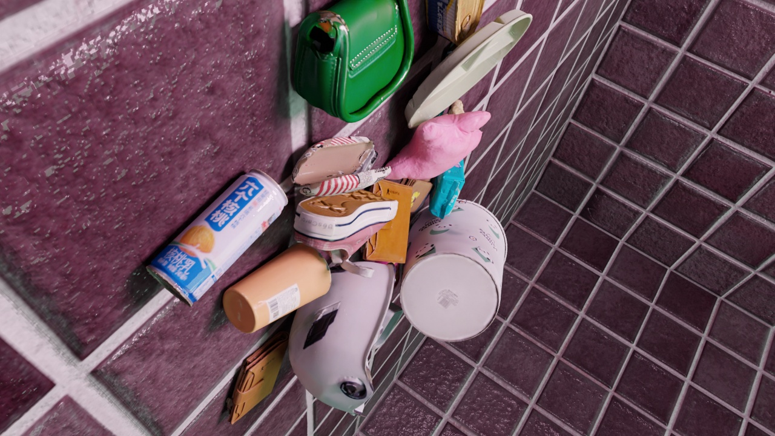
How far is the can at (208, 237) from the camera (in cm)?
52.0
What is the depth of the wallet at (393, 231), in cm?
89.5
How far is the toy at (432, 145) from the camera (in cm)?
88.8
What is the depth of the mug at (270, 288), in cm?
68.8
